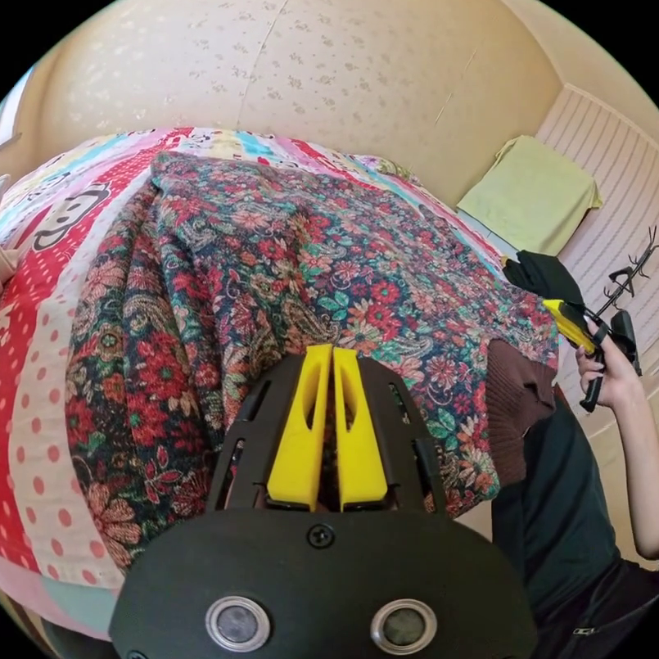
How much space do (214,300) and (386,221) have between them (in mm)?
380

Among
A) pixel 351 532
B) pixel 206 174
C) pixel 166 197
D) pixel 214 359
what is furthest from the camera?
pixel 206 174

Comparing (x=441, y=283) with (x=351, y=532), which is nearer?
(x=351, y=532)

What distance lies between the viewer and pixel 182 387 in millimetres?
103

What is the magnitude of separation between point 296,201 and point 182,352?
0.238 meters

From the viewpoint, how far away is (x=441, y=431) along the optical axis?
0.488 ft

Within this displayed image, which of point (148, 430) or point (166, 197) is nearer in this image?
point (148, 430)

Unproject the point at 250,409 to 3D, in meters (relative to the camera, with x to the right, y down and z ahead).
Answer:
(-0.031, 0.031, 0.085)

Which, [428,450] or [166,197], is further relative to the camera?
[166,197]

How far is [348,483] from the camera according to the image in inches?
2.37

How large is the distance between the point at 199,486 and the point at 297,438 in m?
0.059

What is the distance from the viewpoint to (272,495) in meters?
0.056

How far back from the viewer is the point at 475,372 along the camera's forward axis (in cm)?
18.1

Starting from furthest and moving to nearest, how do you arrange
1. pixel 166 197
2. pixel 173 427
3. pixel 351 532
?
pixel 166 197, pixel 173 427, pixel 351 532

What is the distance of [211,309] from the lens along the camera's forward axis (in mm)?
145

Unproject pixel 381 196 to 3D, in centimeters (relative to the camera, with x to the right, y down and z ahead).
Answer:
(12.4, -32.1, 50.7)

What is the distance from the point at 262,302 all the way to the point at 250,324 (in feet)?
0.077

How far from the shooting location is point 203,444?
95 mm

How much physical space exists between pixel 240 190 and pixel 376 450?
29.2 cm

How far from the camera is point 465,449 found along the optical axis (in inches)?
5.57

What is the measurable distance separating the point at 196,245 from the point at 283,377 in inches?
5.15

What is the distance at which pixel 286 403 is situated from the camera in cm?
8.7

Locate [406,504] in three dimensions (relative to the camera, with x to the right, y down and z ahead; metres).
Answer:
(0.023, 0.050, 0.052)
